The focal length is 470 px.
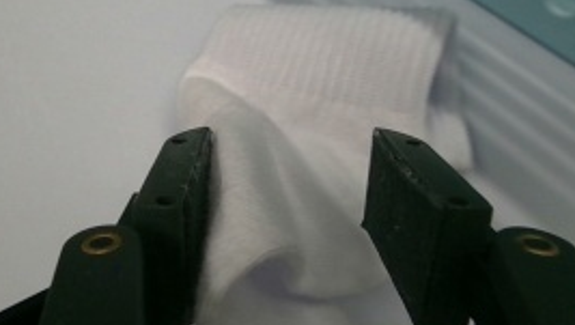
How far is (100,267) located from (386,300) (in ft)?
0.28

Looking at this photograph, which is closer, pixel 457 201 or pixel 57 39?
pixel 457 201

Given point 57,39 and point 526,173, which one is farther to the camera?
point 57,39

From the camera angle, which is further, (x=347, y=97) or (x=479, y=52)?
(x=479, y=52)

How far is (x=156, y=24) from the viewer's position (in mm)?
184

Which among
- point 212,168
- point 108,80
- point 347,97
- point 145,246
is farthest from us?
point 108,80

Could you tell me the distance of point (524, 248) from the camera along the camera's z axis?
0.07m

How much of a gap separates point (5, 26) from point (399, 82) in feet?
0.56

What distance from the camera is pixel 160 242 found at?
73mm

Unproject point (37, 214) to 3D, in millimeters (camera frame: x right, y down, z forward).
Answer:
(-89, 19, 161)

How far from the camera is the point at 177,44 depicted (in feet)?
0.59

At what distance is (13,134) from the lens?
0.573ft

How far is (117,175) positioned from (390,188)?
10.7 cm

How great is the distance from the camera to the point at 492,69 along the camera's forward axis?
0.515ft

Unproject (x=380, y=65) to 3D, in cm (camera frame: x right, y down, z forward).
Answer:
(2.6, -2.8, 13.5)

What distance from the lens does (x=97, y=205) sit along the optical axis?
0.16 m

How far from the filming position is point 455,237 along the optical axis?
75 mm

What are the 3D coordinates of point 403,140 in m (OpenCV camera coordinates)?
(0.024, -0.004, 0.098)

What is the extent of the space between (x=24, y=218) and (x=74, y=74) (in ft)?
0.20

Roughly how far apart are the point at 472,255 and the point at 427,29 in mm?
80

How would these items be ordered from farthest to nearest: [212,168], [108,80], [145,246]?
1. [108,80]
2. [212,168]
3. [145,246]

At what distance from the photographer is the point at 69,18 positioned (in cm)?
19.2
